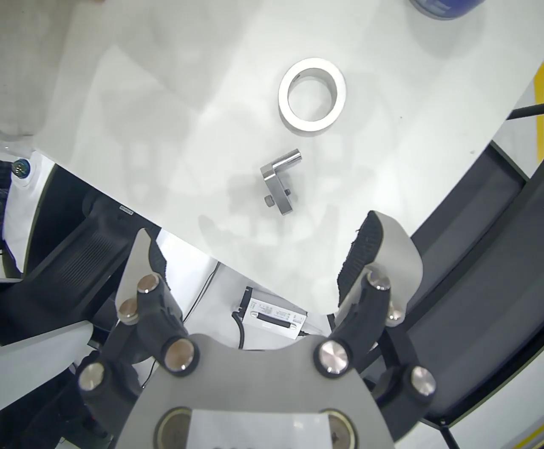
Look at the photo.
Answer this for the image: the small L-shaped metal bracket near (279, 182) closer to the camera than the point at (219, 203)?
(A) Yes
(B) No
(A)
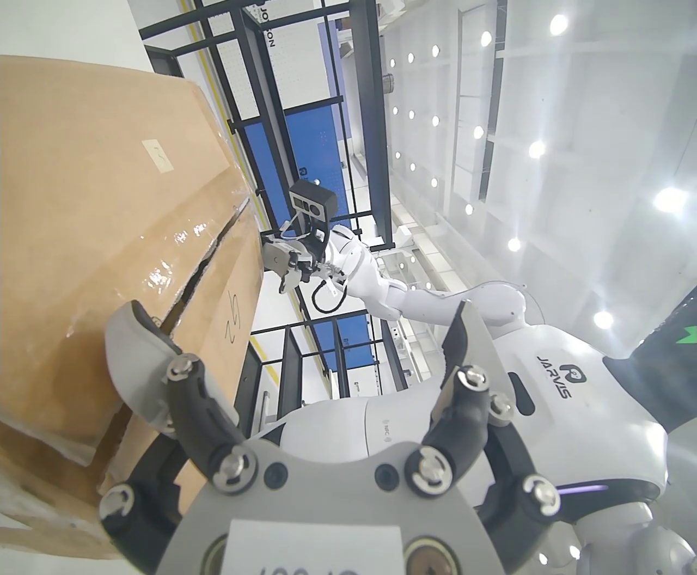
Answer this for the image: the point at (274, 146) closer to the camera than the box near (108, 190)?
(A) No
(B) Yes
(A)
